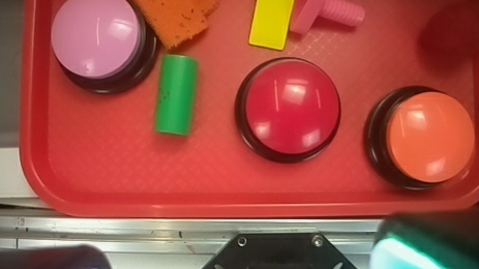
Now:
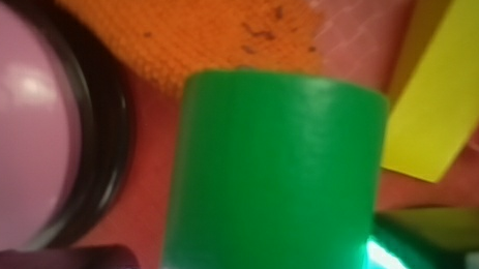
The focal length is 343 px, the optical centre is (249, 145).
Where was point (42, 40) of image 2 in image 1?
[128, 0]
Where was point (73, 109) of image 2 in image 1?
[137, 19]
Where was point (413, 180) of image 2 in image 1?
[271, 51]
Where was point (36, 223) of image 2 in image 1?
[126, 53]
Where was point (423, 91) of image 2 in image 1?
[261, 9]
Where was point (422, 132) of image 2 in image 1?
[266, 26]
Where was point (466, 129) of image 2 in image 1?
[283, 22]
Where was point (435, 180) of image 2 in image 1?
[282, 48]
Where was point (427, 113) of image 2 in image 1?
[265, 18]
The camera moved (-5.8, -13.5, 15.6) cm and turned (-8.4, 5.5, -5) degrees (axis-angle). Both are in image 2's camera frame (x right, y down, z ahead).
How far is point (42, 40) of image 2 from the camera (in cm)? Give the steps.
Same point in image 1: (128, 0)
Lens distortion: too large to triangulate
Depth ≈ 7.7 cm
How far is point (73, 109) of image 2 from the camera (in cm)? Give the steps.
Same point in image 1: (137, 19)
Lens distortion: small
Without the rotation = (137, 19) rotated by (8.4, -5.5, 5) degrees = (105, -60)
Disparity in y = -60 − 109 = -169 px
Pixels from centre = -60 − 145 = -205 px
Depth = (focal length × move down − pixels from centre × move ahead) / disparity = (343 × (-13.5) − (-205) × 15.6) / (-169) = (-4630.5 − (-3198)) / (-169) = -1432.5 / (-169) = 8.5 cm
